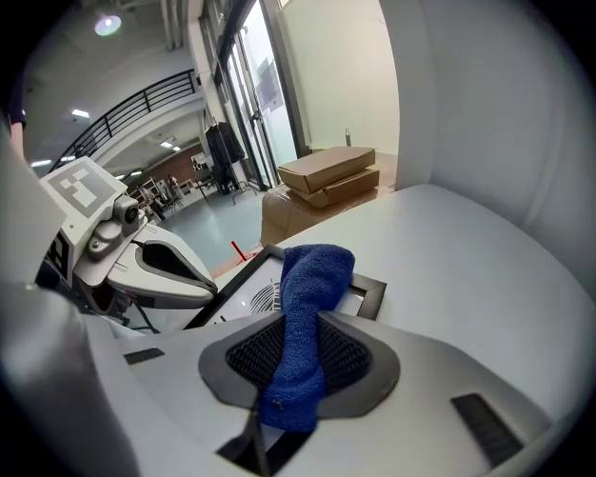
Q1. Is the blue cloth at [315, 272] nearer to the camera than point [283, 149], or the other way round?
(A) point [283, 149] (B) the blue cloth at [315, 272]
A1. (B)

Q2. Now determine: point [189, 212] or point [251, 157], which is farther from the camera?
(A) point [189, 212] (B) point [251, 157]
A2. (A)

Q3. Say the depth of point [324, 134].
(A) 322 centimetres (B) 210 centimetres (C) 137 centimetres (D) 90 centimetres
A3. (D)

